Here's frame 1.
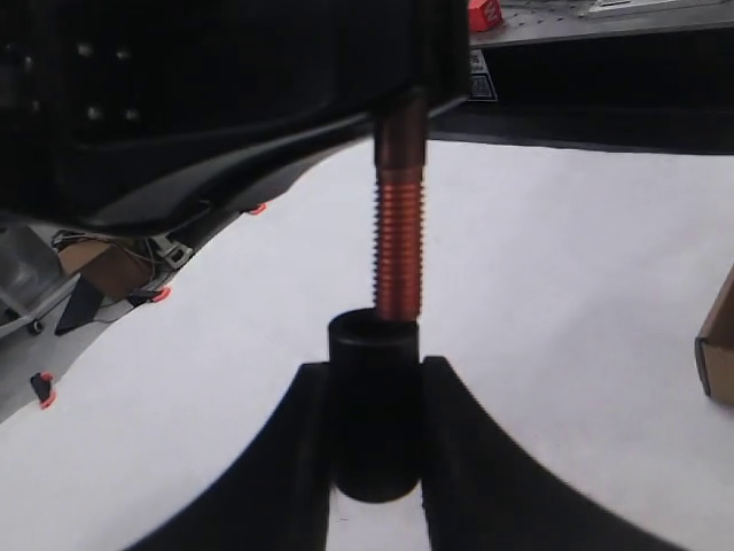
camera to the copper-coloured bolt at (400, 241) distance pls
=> 10.5 cm
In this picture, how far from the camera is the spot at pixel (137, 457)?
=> 47.4 cm
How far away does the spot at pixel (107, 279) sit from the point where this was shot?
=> 232.3 cm
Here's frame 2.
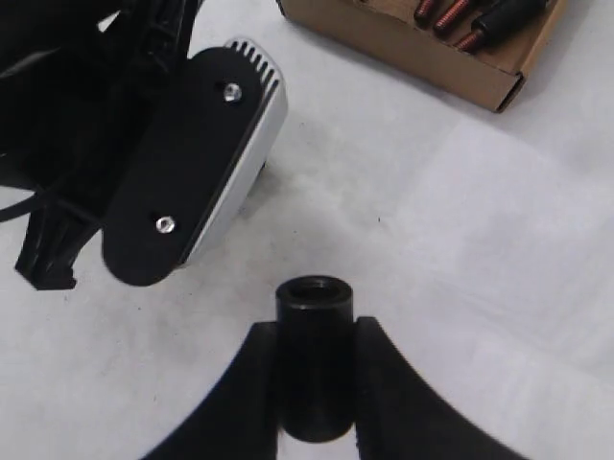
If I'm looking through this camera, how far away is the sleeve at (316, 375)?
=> 10.3 cm
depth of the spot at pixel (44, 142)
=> 14.4 cm
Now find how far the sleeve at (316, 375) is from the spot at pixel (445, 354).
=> 18.0 cm
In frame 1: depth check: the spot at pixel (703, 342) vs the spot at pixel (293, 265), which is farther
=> the spot at pixel (293, 265)
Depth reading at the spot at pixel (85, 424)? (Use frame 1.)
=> 54.0 cm
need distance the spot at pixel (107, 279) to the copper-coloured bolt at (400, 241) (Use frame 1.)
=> 247.7 cm
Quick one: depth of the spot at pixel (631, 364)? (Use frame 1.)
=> 34.8 cm
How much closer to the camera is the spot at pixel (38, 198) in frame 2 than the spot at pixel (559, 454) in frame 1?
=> 18.1 cm
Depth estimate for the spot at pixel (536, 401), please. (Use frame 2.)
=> 25.3 cm
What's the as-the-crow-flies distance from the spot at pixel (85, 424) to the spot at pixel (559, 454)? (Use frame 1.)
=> 44.0 cm
